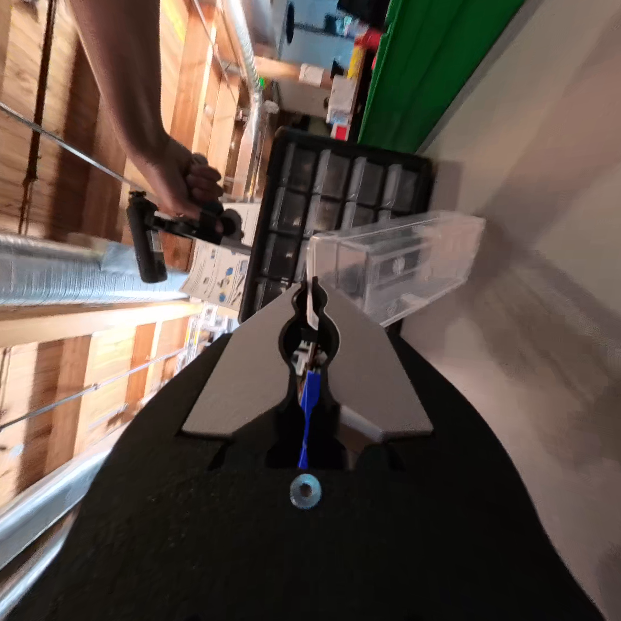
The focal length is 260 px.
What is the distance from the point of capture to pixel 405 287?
15.9 cm

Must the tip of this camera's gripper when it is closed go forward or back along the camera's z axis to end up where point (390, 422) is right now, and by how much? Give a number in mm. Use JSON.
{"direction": "back", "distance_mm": 86}

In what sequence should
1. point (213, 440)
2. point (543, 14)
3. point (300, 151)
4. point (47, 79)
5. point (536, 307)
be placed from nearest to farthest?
point (213, 440)
point (536, 307)
point (543, 14)
point (300, 151)
point (47, 79)

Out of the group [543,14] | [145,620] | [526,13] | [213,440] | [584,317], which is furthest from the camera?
[526,13]

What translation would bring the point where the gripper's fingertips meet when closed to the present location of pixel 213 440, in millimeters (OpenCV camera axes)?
(-23, 46, -90)

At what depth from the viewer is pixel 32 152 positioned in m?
2.29

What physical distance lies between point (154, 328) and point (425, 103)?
4771 mm

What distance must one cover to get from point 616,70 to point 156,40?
380mm

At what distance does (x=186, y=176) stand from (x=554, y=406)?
44.2cm

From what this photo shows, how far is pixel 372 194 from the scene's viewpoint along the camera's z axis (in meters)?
0.35

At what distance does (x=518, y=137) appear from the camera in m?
0.19

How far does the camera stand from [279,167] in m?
0.34

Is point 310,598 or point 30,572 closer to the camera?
point 310,598

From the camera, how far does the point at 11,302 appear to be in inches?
66.49

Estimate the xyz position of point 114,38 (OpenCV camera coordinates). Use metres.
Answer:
(-0.185, -0.257, 0.246)

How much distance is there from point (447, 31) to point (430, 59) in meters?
0.03

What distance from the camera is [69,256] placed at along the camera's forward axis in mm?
1970

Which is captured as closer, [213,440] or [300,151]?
[213,440]

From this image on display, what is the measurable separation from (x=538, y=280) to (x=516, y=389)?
63mm

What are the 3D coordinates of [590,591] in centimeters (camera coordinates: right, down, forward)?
(10.3, 10.3, 9.6)

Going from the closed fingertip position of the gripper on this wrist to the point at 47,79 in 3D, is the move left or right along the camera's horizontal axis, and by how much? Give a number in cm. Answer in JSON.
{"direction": "left", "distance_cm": 229.7}

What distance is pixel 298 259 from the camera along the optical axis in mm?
352

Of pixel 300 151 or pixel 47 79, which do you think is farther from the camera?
pixel 47 79

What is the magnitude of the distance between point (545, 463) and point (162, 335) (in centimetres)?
557.3

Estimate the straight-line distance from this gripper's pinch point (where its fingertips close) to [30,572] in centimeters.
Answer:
436.9

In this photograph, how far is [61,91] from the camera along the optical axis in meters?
2.43

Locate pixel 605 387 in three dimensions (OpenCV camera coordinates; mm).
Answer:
(119, 31, 105)
